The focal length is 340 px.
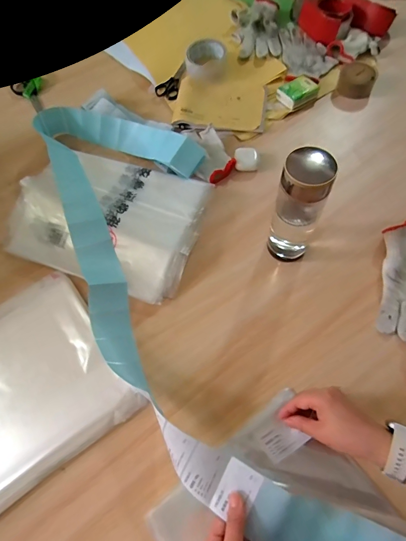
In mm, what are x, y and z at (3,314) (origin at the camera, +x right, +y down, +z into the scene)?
(-316, 69, 541)

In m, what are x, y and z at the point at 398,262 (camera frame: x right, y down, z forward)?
(0.301, -0.012, 0.526)

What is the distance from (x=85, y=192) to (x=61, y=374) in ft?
0.991

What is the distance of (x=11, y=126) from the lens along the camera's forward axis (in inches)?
27.82

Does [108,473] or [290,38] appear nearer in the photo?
[108,473]

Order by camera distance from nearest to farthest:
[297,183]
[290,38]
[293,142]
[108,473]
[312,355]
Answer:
[297,183]
[108,473]
[312,355]
[293,142]
[290,38]

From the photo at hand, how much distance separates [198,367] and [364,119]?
1.977ft

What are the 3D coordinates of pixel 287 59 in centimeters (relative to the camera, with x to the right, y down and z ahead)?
(18.7, -46.6, 75.5)

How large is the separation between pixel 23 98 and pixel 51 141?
0.233 metres

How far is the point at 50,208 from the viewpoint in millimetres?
591

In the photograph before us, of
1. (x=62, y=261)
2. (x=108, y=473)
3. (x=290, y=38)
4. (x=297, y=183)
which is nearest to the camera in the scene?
(x=297, y=183)

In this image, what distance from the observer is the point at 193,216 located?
57.3 cm

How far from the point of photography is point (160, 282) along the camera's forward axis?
53.7 cm

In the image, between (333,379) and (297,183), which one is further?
(333,379)

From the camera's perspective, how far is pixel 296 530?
370mm

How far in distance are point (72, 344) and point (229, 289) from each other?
0.821 feet

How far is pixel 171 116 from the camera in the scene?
28.30 inches

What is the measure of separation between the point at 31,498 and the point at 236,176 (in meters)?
0.586

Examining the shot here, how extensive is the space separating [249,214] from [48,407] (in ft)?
1.425

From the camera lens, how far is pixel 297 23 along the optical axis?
81.7 cm

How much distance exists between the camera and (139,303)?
1.736 ft

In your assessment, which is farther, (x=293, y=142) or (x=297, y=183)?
(x=293, y=142)

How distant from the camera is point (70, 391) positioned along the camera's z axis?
48.0cm
